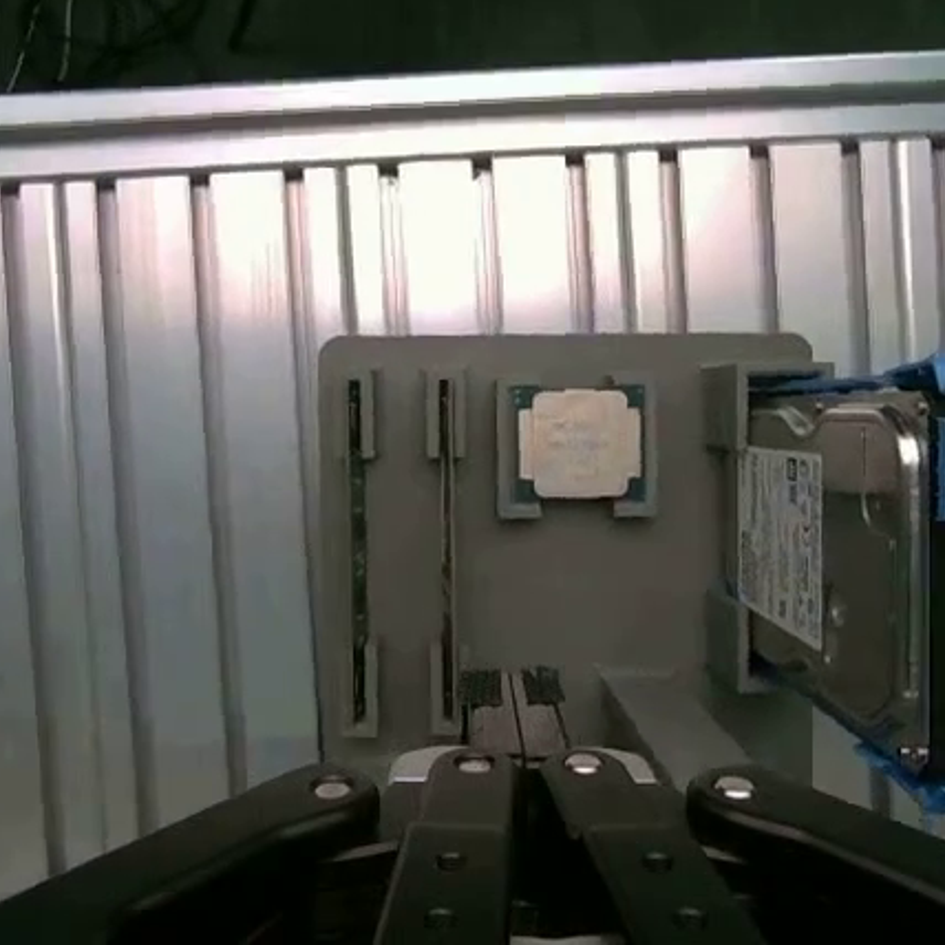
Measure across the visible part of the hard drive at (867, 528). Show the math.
True span ≈ 9.8 cm
Opposite edges: (867, 391), (867, 740)
Span in the image = 740 − 391 = 349 px
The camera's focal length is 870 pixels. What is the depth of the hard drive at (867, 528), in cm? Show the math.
Distance = focal length × true span / span in the image = 870 × 9.8 / 349 = 24.4 cm
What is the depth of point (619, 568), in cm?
36.1
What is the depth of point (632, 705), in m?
0.326
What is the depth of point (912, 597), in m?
0.221
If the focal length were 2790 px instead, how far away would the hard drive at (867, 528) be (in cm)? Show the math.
Distance = focal length × true span / span in the image = 2790 × 9.8 / 349 = 78.3 cm
